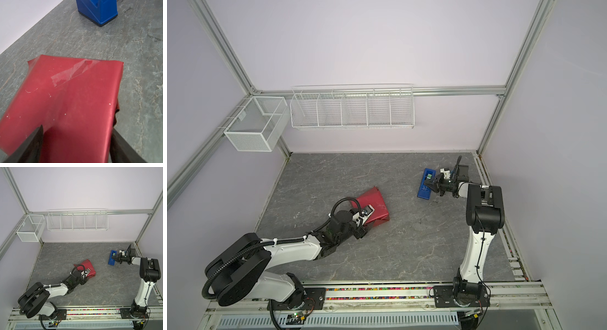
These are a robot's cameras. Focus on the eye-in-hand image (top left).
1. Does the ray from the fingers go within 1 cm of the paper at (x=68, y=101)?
No
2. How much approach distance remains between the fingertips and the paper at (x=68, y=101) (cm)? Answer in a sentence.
Ignoring sideways offset, the paper at (x=68, y=101) is ahead of the fingertips along the tool axis by 2.3 cm.
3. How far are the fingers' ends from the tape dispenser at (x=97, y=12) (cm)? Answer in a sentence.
Right now, the tape dispenser at (x=97, y=12) is 29.2 cm from the gripper tips.
